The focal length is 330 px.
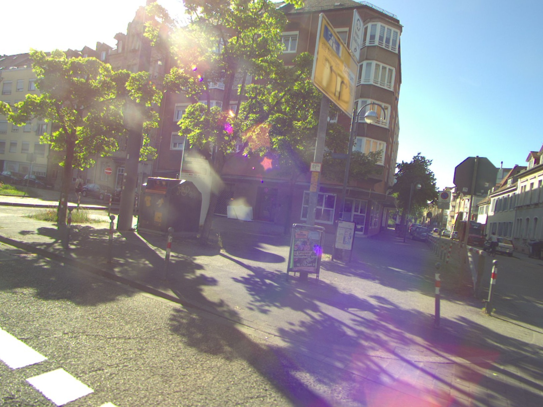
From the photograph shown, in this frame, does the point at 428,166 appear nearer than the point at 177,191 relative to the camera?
No

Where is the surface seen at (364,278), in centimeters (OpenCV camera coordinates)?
(239, 186, 854)

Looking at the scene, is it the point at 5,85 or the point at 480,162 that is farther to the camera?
the point at 5,85

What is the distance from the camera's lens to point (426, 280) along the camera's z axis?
9.51 meters

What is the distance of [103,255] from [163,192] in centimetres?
378

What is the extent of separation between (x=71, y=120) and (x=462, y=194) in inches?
487

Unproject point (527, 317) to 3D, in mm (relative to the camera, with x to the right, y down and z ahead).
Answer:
(5239, 2255, 6709)

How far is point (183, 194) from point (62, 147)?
18.0 feet

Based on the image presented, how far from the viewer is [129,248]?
8.42m

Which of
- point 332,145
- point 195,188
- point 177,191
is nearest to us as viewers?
point 177,191

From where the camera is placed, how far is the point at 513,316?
657 centimetres

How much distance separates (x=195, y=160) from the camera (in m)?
13.8

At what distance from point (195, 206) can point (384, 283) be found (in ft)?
21.3

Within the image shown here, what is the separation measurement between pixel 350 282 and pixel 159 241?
18.3 ft

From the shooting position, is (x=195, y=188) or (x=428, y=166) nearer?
(x=195, y=188)

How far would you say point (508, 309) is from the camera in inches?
282

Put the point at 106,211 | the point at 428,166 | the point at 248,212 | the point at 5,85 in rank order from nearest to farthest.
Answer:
1. the point at 106,211
2. the point at 248,212
3. the point at 428,166
4. the point at 5,85

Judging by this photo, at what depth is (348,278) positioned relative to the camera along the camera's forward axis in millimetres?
8288

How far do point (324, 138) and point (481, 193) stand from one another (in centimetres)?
403

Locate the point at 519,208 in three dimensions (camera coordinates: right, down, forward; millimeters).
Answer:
(27556, 562, 36720)

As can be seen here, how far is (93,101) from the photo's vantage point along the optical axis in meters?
10.9

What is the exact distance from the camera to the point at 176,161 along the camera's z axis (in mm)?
32272

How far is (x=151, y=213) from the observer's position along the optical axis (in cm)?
1050
